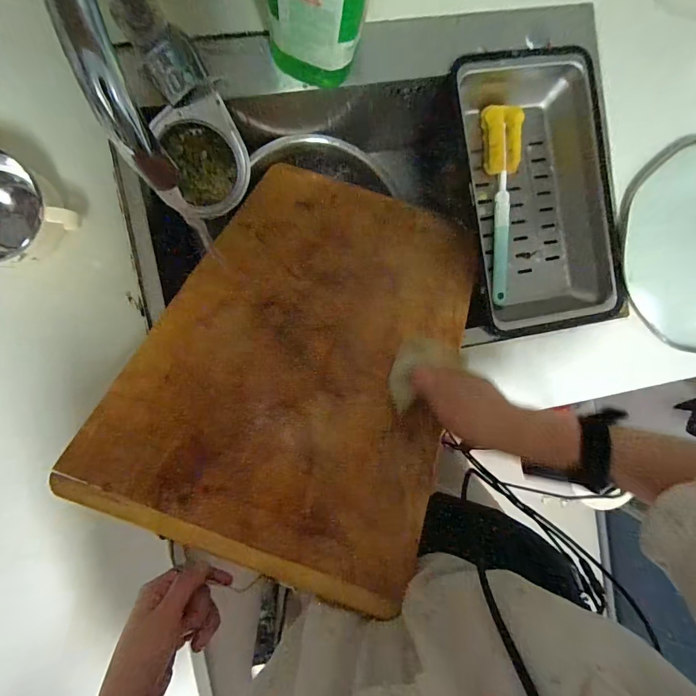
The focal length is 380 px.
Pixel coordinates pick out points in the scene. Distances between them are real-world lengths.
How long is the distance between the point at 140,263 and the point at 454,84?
0.479 m

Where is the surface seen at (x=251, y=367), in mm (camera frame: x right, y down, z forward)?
(-113, 23, 449)

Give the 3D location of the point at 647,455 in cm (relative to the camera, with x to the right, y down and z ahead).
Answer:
(24.6, 8.9, 31.5)

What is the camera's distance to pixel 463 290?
0.551m

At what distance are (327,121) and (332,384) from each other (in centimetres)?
43.8

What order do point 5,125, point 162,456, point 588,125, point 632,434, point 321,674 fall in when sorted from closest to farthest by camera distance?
point 321,674 → point 632,434 → point 162,456 → point 5,125 → point 588,125

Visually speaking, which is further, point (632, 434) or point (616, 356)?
point (616, 356)

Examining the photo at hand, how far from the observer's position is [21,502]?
70.2 cm

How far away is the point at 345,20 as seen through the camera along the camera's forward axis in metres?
0.386

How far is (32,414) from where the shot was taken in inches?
23.84

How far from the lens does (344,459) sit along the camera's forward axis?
41.4cm

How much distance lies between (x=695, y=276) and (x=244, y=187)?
0.716m

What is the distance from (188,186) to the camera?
539 mm

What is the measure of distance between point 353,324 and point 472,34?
43.6 centimetres

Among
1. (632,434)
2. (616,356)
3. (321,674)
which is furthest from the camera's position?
(616,356)

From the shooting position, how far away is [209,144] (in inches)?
20.84

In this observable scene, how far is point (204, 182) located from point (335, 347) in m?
0.308

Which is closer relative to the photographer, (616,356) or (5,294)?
(5,294)

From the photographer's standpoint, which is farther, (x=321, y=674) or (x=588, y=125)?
(x=588, y=125)

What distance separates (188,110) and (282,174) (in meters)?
0.161

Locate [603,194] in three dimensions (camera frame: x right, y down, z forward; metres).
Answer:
(0.375, -0.225, 0.562)

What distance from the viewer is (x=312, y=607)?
34.3 cm

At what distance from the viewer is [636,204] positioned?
612 millimetres
